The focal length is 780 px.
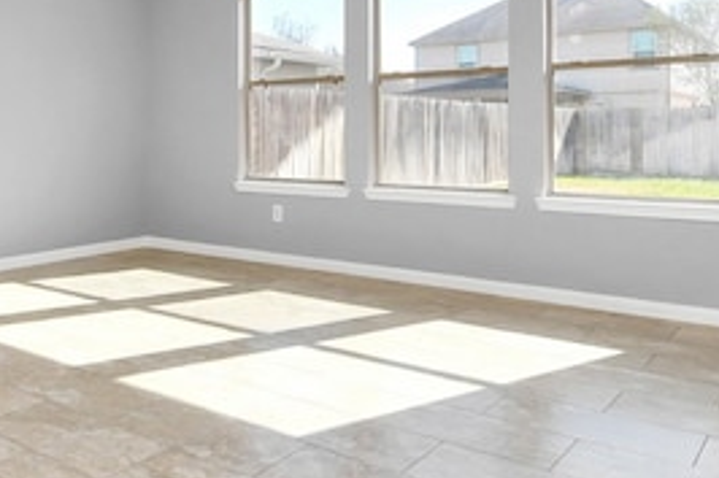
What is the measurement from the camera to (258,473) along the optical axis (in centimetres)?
253

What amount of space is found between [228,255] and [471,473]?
4.04 metres

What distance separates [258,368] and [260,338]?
49 cm

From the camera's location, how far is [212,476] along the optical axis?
2481 millimetres

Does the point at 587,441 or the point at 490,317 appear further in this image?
the point at 490,317

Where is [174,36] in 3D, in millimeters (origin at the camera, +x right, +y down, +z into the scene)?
(-1602, -1760, 6499)

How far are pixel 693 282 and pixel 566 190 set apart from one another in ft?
2.71

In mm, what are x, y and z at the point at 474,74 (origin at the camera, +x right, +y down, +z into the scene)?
(712, -1106, 5422)

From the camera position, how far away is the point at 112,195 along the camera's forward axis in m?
6.46

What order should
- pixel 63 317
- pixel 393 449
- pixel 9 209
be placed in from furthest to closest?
pixel 9 209, pixel 63 317, pixel 393 449

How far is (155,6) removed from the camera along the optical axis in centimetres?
656

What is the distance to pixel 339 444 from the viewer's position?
2.82m

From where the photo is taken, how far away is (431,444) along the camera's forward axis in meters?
2.89

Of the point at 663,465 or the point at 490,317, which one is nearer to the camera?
the point at 663,465

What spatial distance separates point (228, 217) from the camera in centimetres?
643

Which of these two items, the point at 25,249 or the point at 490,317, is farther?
the point at 25,249

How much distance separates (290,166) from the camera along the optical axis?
20.4ft

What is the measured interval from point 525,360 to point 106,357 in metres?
1.93

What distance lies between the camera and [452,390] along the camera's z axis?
3.47 meters

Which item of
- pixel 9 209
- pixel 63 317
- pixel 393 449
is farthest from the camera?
pixel 9 209

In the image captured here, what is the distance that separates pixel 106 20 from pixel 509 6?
3.19 m

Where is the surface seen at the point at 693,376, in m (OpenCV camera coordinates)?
(1.35, 0.56, 3.90)

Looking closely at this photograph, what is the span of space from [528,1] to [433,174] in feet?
4.22
